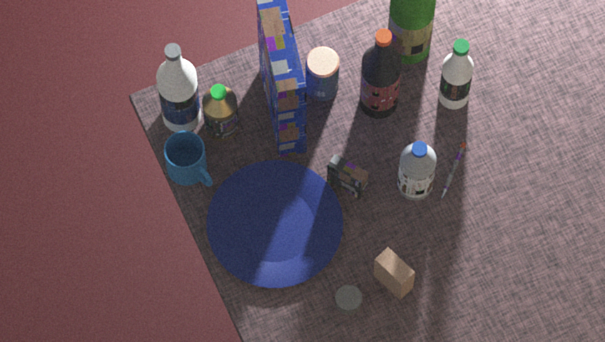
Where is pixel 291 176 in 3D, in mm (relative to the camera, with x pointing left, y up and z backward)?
(22, -10, -4017)

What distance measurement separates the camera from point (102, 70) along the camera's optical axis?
4845 millimetres

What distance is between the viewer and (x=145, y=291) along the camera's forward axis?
4639 mm

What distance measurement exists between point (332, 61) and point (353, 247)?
0.36 m

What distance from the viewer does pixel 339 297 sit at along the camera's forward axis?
12.810 feet

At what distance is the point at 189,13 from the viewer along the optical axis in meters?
4.90

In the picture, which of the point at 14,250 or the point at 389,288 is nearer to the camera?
the point at 389,288

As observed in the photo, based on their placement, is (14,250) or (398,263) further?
(14,250)

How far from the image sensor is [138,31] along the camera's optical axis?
16.017 ft

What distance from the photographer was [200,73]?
4113 mm

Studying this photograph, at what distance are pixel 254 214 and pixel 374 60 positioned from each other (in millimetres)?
390

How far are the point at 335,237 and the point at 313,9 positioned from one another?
106.8cm

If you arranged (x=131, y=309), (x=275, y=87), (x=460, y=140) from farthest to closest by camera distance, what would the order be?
(x=131, y=309) → (x=460, y=140) → (x=275, y=87)

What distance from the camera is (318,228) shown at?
398.1cm

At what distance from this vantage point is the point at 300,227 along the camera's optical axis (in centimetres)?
398.5

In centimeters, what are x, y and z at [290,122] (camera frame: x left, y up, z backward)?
(2.4, 9.1, -389.6)

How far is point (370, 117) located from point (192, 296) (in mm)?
781
